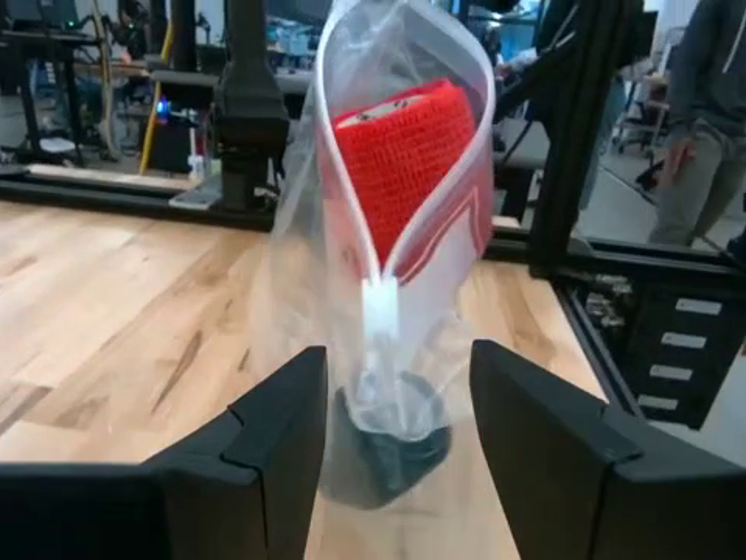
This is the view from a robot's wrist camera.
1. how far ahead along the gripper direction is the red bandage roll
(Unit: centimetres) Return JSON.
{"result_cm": 4.4}
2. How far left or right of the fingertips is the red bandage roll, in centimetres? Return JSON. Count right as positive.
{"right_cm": 0.4}
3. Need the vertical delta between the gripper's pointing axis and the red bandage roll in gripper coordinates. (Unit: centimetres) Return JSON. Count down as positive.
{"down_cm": -4.6}
